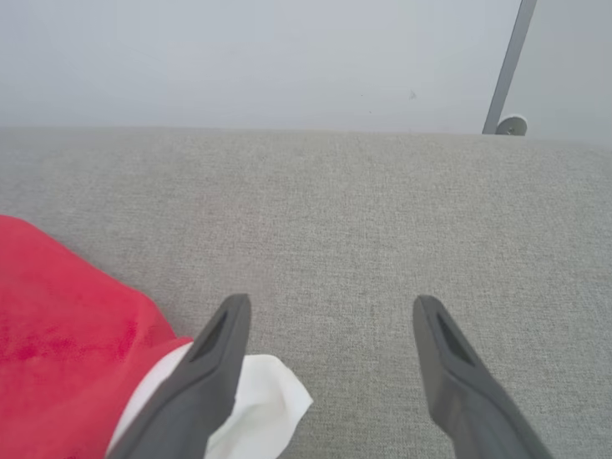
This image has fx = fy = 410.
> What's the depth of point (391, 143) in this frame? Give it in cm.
35.7 cm
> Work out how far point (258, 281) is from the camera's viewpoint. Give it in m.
0.246 m
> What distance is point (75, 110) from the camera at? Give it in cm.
55.6 cm
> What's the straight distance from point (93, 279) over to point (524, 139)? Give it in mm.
358 mm
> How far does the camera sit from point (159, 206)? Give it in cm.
29.6 cm
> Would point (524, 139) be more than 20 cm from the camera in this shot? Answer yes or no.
yes
